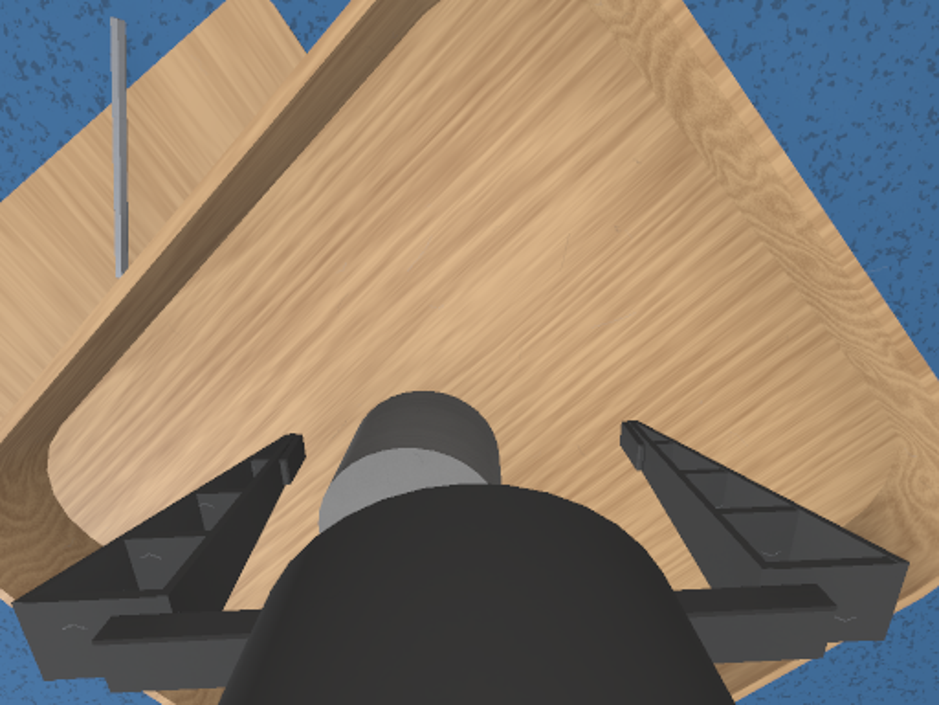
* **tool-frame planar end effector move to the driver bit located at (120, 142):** Left by 4.4 in; up by 3.6 in.
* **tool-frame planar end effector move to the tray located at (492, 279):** Right by 0.4 in; up by 1.8 in.
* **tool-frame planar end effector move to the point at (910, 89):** Right by 5.6 in; up by 4.2 in.
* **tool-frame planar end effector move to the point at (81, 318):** Left by 5.6 in; up by 1.2 in.
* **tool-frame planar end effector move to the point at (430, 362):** Left by 0.5 in; up by 0.6 in.
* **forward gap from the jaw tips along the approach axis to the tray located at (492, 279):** 1.2 in.
